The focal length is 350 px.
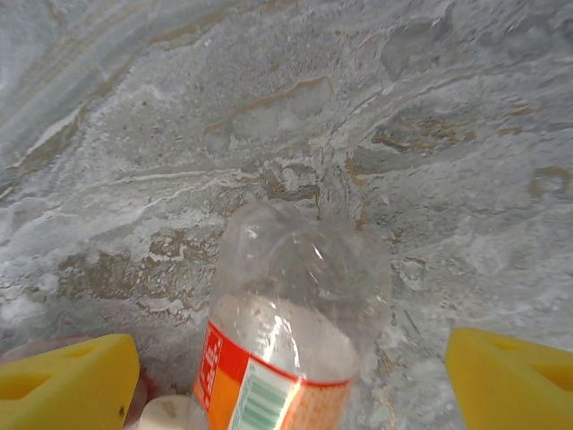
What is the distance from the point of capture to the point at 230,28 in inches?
7.00

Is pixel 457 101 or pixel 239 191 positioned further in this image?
pixel 239 191

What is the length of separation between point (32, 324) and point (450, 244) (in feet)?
0.809

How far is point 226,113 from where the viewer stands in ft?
0.582

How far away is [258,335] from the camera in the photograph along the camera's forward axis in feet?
0.358

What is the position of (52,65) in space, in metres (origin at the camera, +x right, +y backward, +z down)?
(-0.148, -0.217, -0.094)

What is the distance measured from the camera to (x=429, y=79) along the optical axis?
0.147m

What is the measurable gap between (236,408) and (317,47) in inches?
6.02

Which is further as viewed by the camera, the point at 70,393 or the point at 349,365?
the point at 349,365

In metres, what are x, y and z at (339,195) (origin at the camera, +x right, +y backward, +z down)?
(0.024, -0.159, -0.009)

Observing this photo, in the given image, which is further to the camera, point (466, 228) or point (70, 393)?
point (466, 228)

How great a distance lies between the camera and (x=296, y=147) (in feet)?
0.543

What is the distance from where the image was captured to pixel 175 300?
0.185 meters

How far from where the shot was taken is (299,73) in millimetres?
166

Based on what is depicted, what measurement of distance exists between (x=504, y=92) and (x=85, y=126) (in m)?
0.219

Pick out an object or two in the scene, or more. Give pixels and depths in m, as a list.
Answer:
- orange-labelled bottle [295, 327]: 0.109 m

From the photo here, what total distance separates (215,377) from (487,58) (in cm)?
16.1

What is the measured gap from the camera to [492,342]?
3.14 inches
